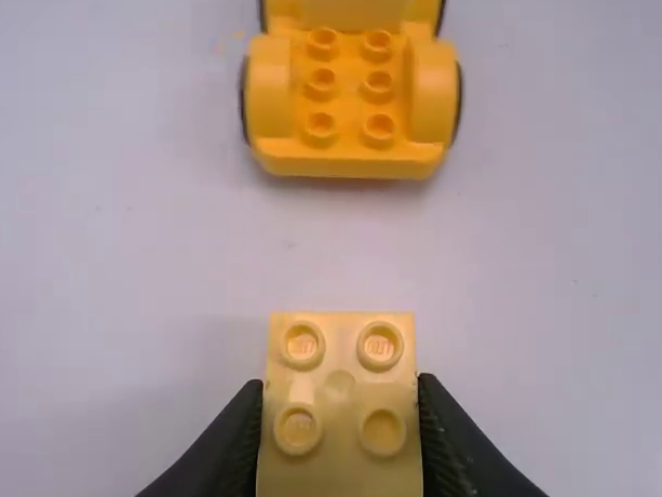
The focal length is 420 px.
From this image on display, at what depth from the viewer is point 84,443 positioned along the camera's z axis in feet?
0.332

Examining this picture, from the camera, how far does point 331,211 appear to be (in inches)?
5.00

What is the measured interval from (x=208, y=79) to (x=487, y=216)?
0.344ft

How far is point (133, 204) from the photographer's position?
127 millimetres

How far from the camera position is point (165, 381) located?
107 millimetres

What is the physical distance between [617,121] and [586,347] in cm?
8.3

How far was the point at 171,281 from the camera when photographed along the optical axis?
4.63 inches

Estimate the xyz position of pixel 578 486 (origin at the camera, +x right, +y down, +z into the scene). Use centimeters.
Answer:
(5.9, 5.7, 9.8)

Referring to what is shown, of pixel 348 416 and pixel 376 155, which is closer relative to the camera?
pixel 348 416

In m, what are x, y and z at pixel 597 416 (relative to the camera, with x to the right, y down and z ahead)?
(0.067, 0.042, 0.104)

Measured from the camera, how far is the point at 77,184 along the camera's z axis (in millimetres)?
130

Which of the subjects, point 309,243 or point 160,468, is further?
point 309,243

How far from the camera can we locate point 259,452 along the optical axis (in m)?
0.080

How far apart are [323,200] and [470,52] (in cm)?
8.3

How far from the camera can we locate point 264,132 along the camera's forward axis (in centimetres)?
11.3

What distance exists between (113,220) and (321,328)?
0.247 ft

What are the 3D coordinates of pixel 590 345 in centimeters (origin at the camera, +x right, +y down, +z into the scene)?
(7.0, 2.6, 11.1)

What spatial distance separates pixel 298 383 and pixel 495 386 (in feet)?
0.176

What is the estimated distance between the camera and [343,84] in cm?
11.7

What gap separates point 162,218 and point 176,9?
0.091 metres
